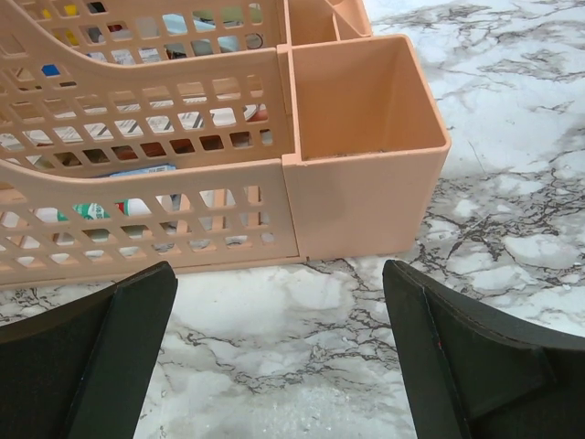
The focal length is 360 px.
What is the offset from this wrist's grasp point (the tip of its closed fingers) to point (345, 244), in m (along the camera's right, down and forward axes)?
(0.035, -0.007, 0.055)

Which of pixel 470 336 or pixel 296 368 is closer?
pixel 470 336

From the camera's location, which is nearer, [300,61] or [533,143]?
[300,61]

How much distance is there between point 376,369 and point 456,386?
0.10 metres

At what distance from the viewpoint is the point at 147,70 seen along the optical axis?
19.4 centimetres

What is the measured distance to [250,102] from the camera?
21.8cm

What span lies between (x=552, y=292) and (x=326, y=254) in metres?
0.13

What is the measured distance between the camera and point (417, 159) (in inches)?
5.75

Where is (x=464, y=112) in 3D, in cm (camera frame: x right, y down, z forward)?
(13.0, -8.6, 27.4)

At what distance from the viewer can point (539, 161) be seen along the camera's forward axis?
0.24 metres

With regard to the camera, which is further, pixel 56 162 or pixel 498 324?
pixel 56 162

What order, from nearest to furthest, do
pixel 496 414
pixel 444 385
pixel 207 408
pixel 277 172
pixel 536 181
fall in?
pixel 496 414, pixel 444 385, pixel 277 172, pixel 207 408, pixel 536 181

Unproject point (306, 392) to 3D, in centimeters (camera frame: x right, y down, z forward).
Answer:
(0.6, 8.5, 18.1)

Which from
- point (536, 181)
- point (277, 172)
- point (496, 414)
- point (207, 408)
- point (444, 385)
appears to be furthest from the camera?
point (536, 181)

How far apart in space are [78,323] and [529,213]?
0.24m

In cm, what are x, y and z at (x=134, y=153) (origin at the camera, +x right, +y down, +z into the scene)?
(-11.3, -5.0, 25.0)

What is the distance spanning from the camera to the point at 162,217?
0.17 meters

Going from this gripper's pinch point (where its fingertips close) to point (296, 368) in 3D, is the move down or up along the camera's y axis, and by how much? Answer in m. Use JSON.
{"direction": "down", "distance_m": 0.057}

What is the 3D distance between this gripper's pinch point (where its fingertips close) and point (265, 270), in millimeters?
72

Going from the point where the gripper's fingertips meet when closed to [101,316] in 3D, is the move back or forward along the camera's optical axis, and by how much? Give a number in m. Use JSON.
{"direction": "back", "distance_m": 0.057}

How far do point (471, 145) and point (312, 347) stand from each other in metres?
0.18

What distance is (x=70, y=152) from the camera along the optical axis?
0.787 ft

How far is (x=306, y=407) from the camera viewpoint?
6.97 inches

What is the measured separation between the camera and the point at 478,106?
27.6cm

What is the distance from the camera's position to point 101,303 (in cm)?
9.6

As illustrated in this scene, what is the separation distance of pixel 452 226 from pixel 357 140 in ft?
0.28

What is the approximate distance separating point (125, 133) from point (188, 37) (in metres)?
0.09
